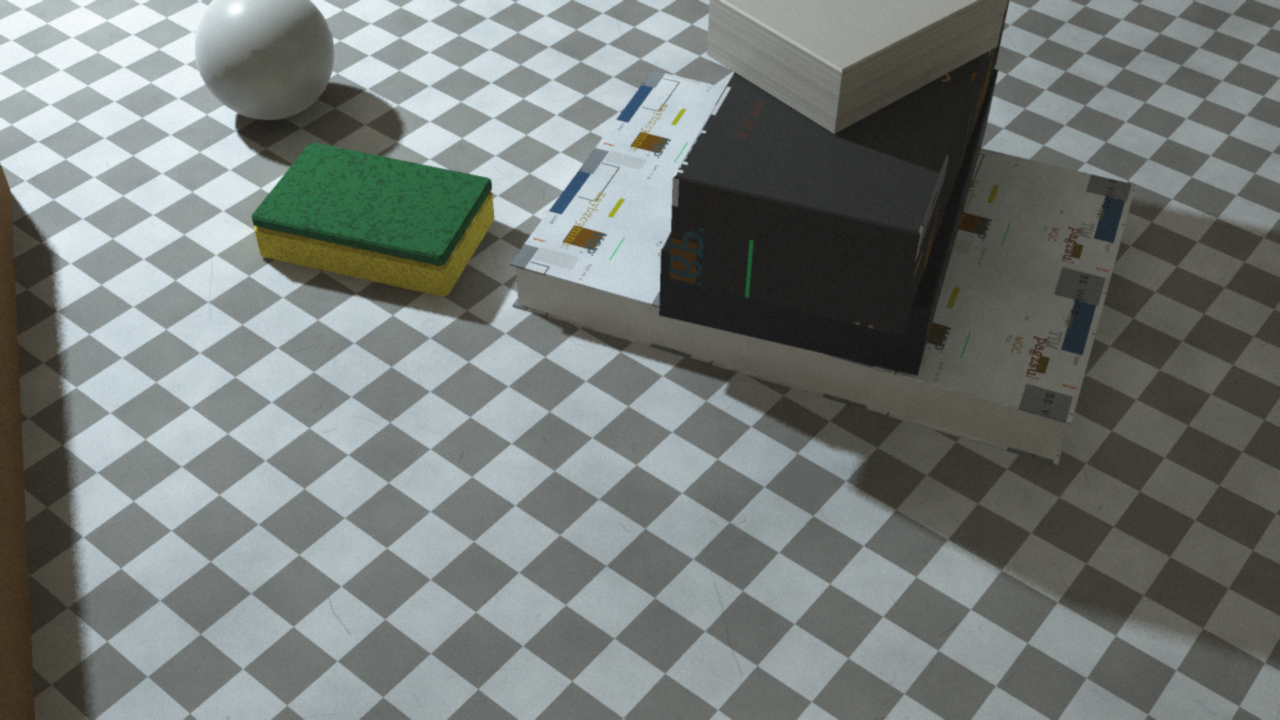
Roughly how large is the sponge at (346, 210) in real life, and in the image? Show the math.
True span ≈ 9.6 cm
Opposite edges: (268, 194), (480, 240)
Span in the image = √((480 − 268)² + (240 − 194)²) = 217 px
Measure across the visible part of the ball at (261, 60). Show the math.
True span ≈ 6.4 cm
Opposite edges: (196, 60), (333, 60)
Span in the image = 333 − 196 = 137 px
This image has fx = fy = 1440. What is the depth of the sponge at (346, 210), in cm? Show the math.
Depth = focal length × true span ÷ span in the image = 1440 × 9.6 ÷ 217 = 63.7 cm
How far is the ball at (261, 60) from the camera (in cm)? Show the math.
Depth = focal length × true span ÷ span in the image = 1440 × 6.4 ÷ 137 = 67.3 cm
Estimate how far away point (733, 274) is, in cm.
53.6
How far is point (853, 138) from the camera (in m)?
0.533
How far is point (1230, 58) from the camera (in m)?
0.775
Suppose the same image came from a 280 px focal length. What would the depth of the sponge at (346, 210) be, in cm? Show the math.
Depth = focal length × true span ÷ span in the image = 280 × 9.6 ÷ 217 = 12.4 cm
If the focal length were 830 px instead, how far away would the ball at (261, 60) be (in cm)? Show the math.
Depth = focal length × true span ÷ span in the image = 830 × 6.4 ÷ 137 = 38.8 cm
